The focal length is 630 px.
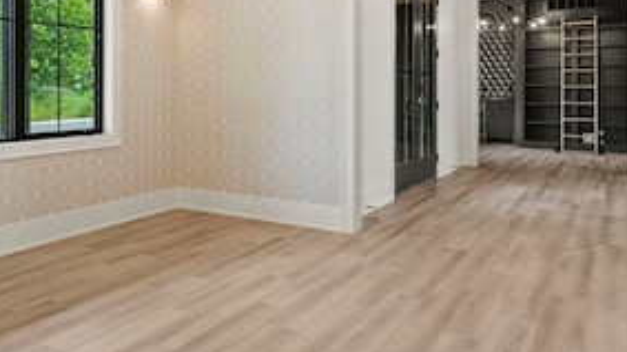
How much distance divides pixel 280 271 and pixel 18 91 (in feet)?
7.24

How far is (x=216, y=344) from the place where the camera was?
2846mm

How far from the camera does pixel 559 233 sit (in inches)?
216

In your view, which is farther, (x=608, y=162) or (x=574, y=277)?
(x=608, y=162)

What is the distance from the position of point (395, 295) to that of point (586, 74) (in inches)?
400

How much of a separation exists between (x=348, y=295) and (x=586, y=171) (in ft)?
22.2

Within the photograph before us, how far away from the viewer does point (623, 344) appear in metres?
3.24

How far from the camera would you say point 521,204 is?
678 centimetres

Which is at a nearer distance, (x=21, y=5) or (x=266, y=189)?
(x=21, y=5)

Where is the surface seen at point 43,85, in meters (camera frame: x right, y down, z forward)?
(-2.02, -0.67, 4.36)

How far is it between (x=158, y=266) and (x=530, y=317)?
206 cm

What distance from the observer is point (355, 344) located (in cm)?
299

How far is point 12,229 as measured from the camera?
404 centimetres

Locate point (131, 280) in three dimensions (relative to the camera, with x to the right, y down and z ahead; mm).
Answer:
(-1082, 617, 3652)

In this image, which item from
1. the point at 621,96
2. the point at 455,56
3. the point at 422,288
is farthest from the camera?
the point at 621,96

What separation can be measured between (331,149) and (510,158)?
6.49 meters

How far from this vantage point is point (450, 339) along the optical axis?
3.14 meters

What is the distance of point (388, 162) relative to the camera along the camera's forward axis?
269 inches

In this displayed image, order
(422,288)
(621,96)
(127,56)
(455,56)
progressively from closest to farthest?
(422,288) < (127,56) < (455,56) < (621,96)

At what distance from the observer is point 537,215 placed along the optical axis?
6219 millimetres

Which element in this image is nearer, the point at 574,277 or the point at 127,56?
the point at 574,277

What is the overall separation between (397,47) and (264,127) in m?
2.29

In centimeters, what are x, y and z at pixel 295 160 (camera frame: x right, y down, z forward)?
(-18, -14, 538)
